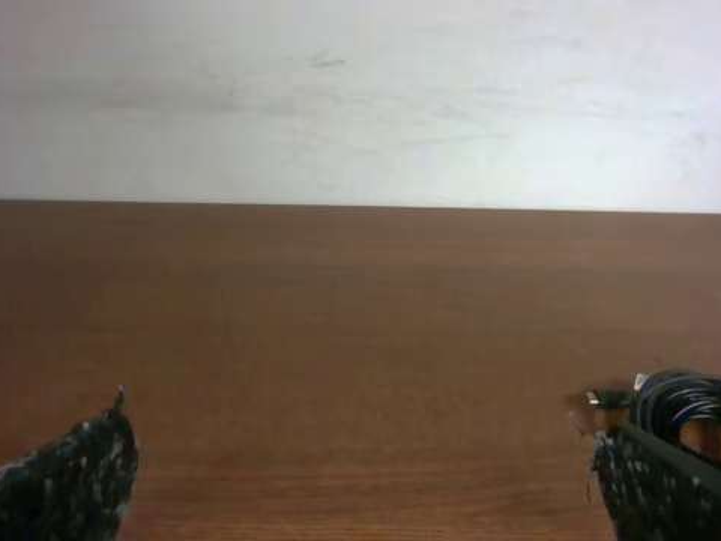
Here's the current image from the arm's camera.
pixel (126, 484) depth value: 9.4 centimetres
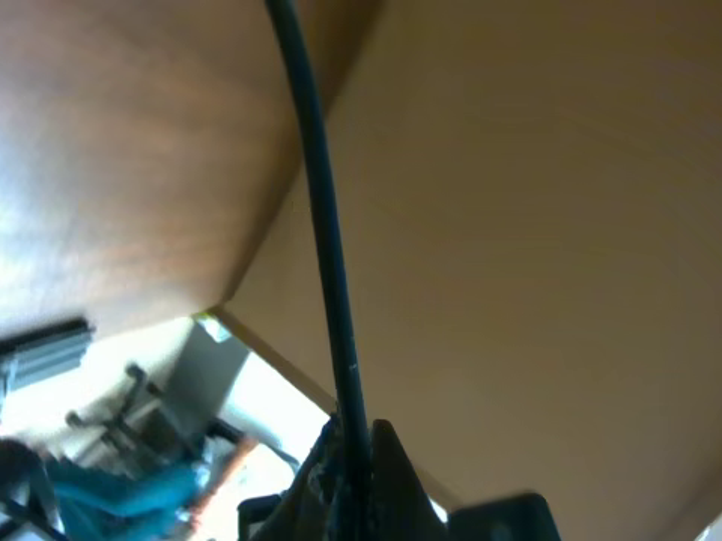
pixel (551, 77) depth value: 70.5 centimetres
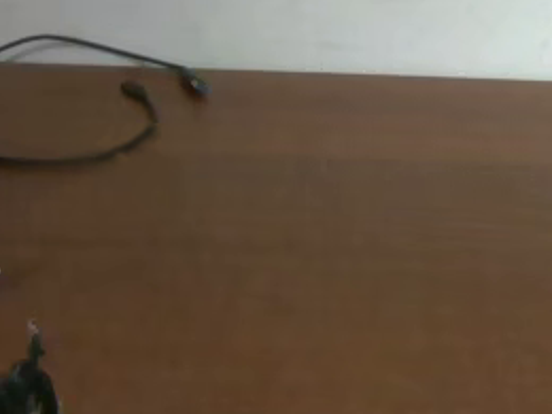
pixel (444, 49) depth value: 59.6 centimetres
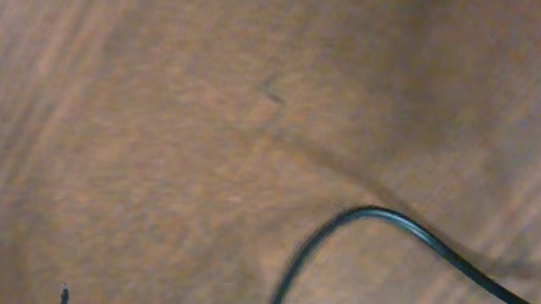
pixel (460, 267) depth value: 12.9 centimetres
